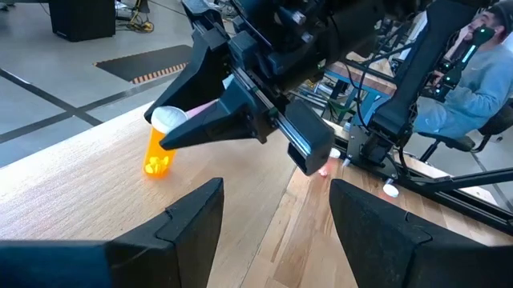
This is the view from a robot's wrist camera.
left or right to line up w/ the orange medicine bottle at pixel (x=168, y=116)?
Left.

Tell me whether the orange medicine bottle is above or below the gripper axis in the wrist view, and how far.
Move 0.9 cm up.

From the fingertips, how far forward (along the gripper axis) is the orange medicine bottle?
Approx. 9.7 cm.

